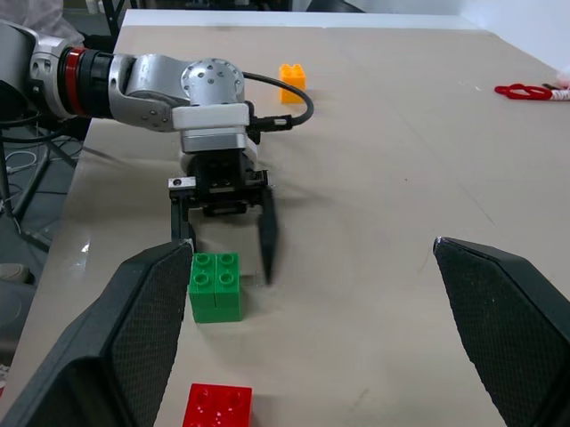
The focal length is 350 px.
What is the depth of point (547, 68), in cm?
63.1
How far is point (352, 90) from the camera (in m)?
0.52
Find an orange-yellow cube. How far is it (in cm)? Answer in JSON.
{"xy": [291, 76], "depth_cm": 44.9}
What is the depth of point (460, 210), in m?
0.34
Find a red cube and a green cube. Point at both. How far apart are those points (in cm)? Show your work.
Red cube: pixel (215, 405), depth ≈ 17.4 cm
Green cube: pixel (226, 288), depth ≈ 22.4 cm
Gap in the image plane ≈ 4.8 cm
Depth gap = 22.4 - 17.4 = 5.0 cm
Total distance = √(gap in the image plane² + depth gap²) = √(4.8² + 5.0²) = 6.9 cm
